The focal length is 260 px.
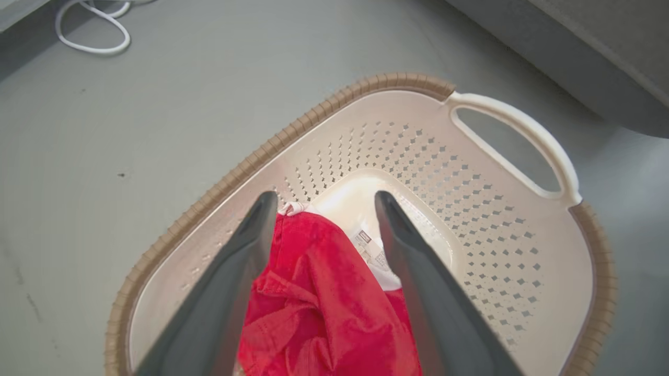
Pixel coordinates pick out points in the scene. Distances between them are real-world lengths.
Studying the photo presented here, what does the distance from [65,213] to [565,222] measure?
53.4 centimetres

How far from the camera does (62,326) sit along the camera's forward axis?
0.279m

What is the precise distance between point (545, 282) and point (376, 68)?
1.104 feet

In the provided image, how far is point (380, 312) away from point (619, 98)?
1.192 ft

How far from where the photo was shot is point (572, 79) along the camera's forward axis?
310 mm

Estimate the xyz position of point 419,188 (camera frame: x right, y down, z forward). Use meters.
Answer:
(0.097, 0.009, 0.294)

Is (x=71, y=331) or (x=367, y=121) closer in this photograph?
(x=367, y=121)

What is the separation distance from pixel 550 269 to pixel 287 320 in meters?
0.198

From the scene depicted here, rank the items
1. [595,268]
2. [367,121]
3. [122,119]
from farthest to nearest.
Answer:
1. [122,119]
2. [367,121]
3. [595,268]

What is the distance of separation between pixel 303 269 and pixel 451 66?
37.8 centimetres

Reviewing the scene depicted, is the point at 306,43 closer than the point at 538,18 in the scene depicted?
No

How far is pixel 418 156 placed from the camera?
262 millimetres

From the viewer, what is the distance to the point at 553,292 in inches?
6.82

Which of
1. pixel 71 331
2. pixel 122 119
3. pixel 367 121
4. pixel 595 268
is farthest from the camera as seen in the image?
pixel 122 119

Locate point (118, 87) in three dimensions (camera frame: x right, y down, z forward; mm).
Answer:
(-324, -138, 369)

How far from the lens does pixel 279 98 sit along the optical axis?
1.222ft

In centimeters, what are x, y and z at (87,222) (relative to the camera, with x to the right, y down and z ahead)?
(-31.7, 5.5, 31.3)

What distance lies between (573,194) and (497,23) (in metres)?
0.287

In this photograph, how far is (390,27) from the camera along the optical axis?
0.417 m

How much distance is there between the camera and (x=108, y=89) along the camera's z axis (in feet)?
1.209

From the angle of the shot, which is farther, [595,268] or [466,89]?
[466,89]

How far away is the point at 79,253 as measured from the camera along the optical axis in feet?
0.992

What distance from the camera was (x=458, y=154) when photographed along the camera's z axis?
0.226m
